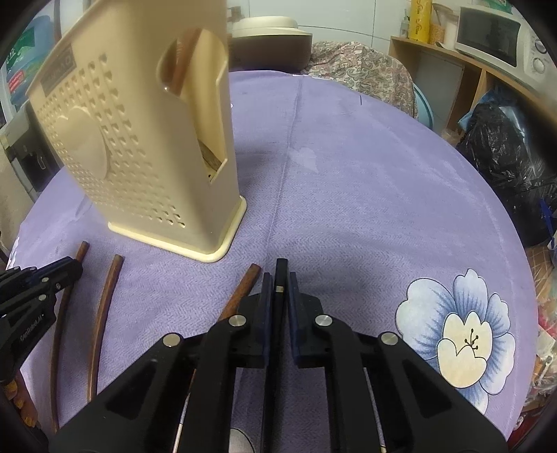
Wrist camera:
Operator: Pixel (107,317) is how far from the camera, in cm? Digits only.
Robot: 10.8
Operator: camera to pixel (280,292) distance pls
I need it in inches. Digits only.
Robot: 4.6
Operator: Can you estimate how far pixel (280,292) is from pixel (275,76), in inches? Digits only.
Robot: 17.4
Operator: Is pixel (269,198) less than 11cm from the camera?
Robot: Nope.
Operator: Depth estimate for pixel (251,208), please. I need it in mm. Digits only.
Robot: 166
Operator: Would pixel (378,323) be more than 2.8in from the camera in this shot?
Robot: Yep.
